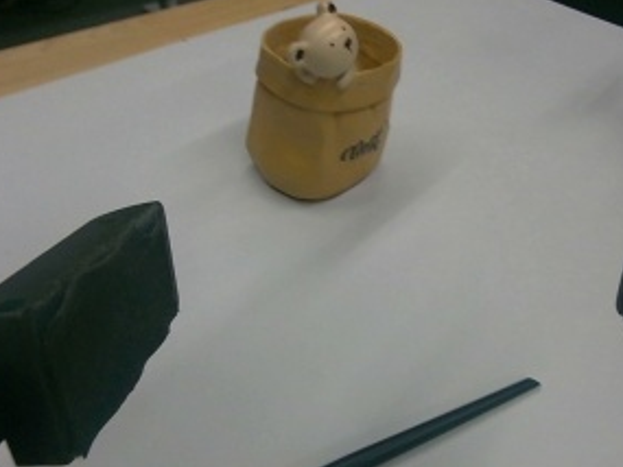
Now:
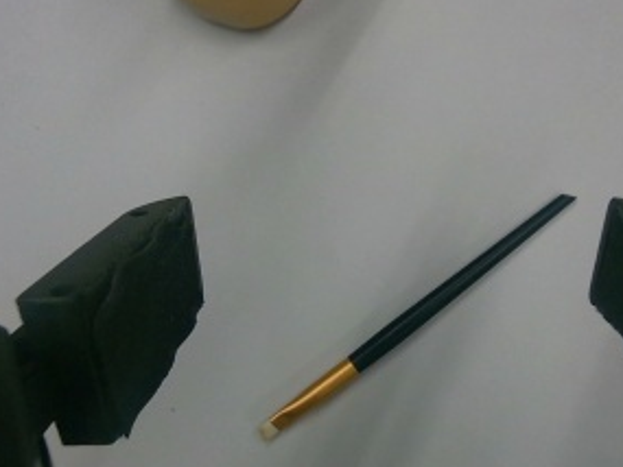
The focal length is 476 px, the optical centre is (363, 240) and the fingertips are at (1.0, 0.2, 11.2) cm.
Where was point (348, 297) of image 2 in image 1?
[324, 417]
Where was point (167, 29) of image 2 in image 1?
[237, 183]
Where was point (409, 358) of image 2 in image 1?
out of view
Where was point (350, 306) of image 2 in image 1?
[324, 426]
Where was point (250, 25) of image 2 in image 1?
[302, 196]
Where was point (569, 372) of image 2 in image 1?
out of view
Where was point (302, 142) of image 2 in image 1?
[318, 284]
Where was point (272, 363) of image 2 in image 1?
[232, 462]
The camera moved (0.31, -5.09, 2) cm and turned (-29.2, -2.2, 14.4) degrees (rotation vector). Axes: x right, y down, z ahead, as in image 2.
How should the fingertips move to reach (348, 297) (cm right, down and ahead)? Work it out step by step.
In image 1: (324, 417)
Lens distortion: small
With the camera's turn undone = (324, 417) rotated by (29.2, 2.2, -14.4) degrees = (357, 170)
Disparity in y = 170 - 297 = -127 px
Pixels from centre = 170 - 240 = -70 px
Depth = (focal length * move down - pixels from centre * move ahead) / disparity = (476 * (-5.09) - (-70) * 2) / (-127) = (-2422.84 - (-140)) / (-127) = -2282.84 / (-127) = 18.0 cm
Right of the camera = (x - centre x) * depth / focal length = (348 - 363) * 18.0 / 476 = -0.6 cm
Down from the camera = (y - centre y) * depth / focal length = (297 - 240) * 18.0 / 476 = 2.2 cm
Offset = (right, down, depth) - fingertips = (-0.6, 2.2, 18.0) - (1.0, 0.2, 11.2) = (-1.6, 2.0, 6.8) cm
Is that point where the fingertips would close? no
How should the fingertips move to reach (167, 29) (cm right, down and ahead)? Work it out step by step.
In image 1: (237, 183)
Lens distortion: small
With the camera's turn undone = (237, 183) rotated by (29.2, 2.2, -14.4) degrees = (187, -58)
Disparity in y = -58 - 29 = -87 px
Pixels from centre = -58 - 240 = -298 px
Depth = (focal length * move down - pixels from centre * move ahead) / disparity = (476 * (-5.09) - (-298) * 2) / (-87) = (-2422.84 - (-596)) / (-87) = -1826.84 / (-87) = 21.0 cm
Right of the camera ~ -8.7 cm
Down from the camera ~ -9.4 cm
Offset = (right, down, depth) - fingertips = (-8.7, -9.4, 21.0) - (1.0, 0.2, 11.2) = (-9.7, -9.6, 9.8) cm
Is that point where the fingertips would close? no
